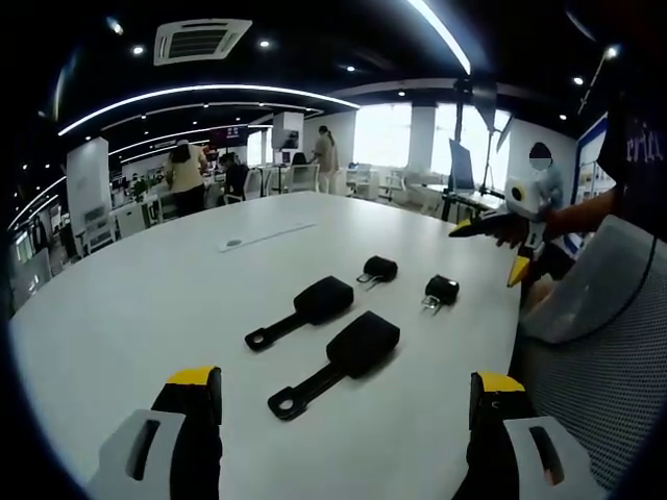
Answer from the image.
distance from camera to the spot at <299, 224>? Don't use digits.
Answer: sixty-two centimetres
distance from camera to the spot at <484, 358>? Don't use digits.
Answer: twenty-two centimetres
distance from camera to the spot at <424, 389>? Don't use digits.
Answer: nineteen centimetres
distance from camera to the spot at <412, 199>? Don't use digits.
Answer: three hundred fifty-six centimetres
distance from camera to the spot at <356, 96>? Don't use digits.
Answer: three hundred ninety-seven centimetres
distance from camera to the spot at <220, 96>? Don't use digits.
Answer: three hundred eight centimetres
